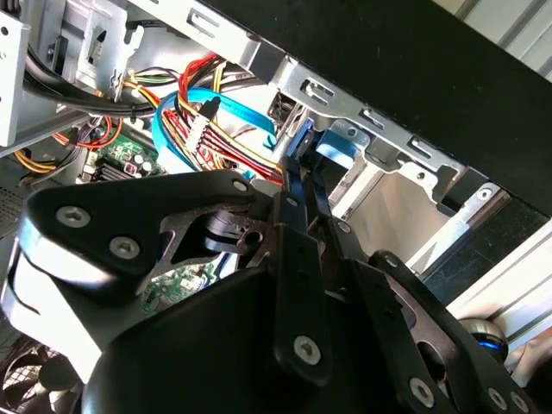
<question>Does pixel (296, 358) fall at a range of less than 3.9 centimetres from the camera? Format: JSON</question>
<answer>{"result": false}</answer>
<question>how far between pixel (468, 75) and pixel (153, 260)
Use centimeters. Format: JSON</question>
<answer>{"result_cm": 11.2}</answer>
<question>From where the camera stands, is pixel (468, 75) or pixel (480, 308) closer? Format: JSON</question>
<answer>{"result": "pixel (468, 75)"}</answer>
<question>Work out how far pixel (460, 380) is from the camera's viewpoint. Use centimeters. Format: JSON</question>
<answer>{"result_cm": 8.7}</answer>
